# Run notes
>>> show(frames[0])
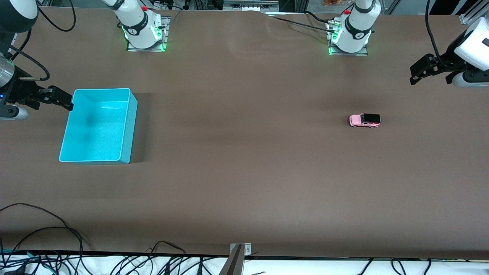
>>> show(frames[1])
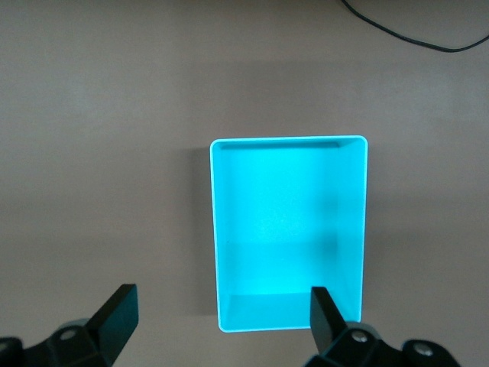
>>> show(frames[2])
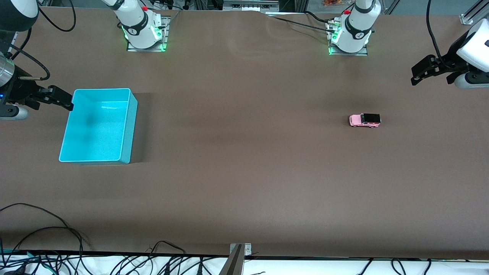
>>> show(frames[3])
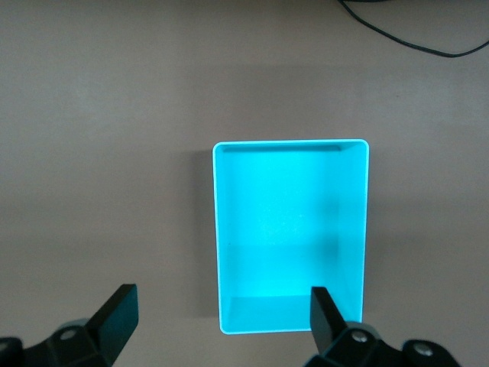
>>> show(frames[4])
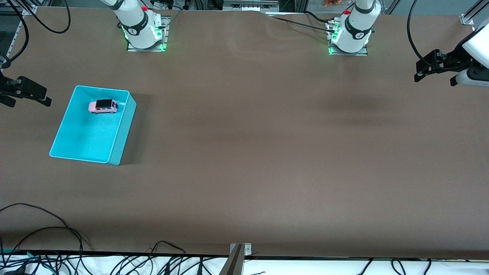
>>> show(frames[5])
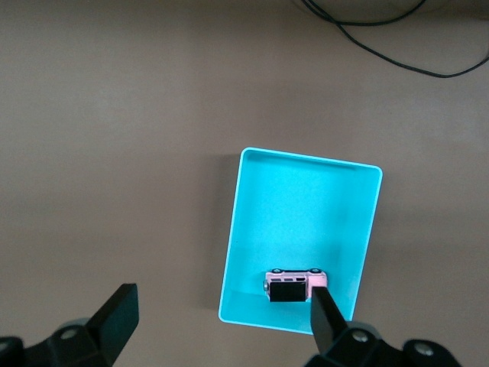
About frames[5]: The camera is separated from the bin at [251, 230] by 607 mm.
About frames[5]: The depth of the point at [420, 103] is 569 mm.
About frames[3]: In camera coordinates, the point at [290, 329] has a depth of 489 mm.
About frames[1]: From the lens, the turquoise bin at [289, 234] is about 561 mm away.
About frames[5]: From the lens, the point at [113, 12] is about 569 mm away.
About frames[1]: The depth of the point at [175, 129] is 534 mm.
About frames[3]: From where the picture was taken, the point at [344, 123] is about 541 mm away.
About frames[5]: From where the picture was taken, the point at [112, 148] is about 603 mm away.
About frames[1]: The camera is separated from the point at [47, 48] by 509 mm.
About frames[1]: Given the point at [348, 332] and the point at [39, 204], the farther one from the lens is the point at [39, 204].
